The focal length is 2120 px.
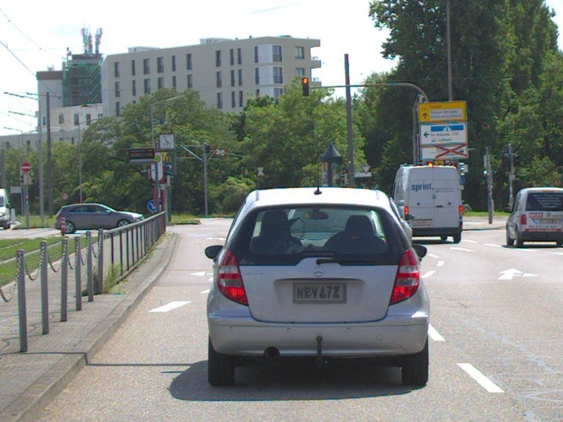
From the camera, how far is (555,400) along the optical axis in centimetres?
1583

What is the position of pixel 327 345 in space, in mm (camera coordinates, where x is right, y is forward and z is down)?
(348, 15952, 1013)

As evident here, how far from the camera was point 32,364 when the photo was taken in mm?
17296

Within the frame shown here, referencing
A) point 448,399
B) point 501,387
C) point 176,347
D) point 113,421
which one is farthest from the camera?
point 176,347

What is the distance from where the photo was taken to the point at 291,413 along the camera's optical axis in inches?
576

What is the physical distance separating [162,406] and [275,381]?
7.19 ft

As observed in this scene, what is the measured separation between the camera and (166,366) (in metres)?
18.5

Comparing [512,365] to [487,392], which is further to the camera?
[512,365]

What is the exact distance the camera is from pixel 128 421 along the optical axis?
14135 mm

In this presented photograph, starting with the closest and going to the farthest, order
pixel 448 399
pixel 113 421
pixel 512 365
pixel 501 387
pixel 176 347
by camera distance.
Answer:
pixel 113 421, pixel 448 399, pixel 501 387, pixel 512 365, pixel 176 347

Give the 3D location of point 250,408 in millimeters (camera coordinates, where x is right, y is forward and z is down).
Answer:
(-214, 14902, 1385)

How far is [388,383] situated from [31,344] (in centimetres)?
431

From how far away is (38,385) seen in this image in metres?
15.5

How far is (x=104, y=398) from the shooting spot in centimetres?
1546

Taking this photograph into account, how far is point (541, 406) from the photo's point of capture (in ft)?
51.0

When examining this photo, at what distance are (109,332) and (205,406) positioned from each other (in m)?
6.73

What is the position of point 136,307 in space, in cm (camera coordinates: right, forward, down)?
(-183, 2657, 120)

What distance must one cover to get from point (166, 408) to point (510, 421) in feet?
8.48

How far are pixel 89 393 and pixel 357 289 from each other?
2170 mm

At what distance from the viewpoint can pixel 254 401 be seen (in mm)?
15639

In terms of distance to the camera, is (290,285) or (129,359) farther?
(129,359)

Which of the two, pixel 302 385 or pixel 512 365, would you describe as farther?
pixel 512 365

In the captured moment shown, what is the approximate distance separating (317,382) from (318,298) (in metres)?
1.22
